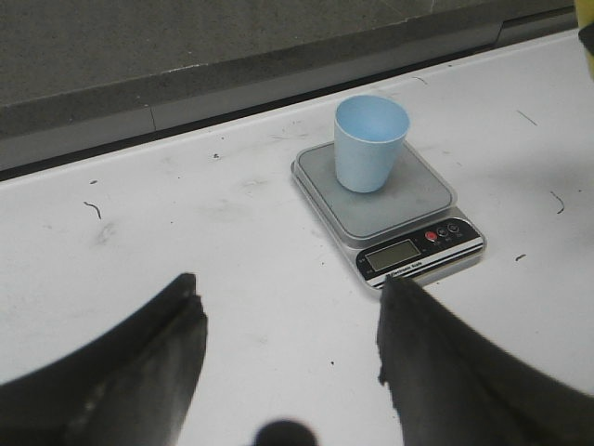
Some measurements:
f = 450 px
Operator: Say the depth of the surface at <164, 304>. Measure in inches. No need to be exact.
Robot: Close to 4 in.
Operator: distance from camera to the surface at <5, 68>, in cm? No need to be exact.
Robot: Roughly 52 cm.
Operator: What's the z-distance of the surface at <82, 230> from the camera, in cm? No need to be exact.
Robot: Maybe 49 cm.
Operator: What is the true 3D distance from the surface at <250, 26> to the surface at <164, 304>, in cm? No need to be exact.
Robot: Around 58 cm.
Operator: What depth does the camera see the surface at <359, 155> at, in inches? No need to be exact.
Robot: The surface at <359, 155> sits about 17 in away.
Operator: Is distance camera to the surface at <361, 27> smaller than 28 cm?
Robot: no
